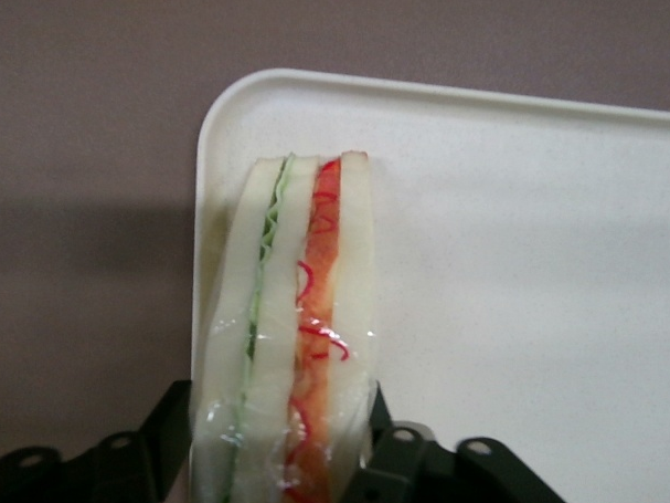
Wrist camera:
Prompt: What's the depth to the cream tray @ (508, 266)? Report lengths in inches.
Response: About 7.7 in from the camera.

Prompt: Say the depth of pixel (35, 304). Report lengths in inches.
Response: About 7.5 in.

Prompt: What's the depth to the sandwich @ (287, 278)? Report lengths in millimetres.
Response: Approximately 132 mm.

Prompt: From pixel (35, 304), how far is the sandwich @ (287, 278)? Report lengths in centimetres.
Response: roughly 13.3 cm

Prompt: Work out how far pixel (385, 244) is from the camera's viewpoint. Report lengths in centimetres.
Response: Depth: 19.0 cm.

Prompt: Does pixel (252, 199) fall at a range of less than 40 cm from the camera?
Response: yes

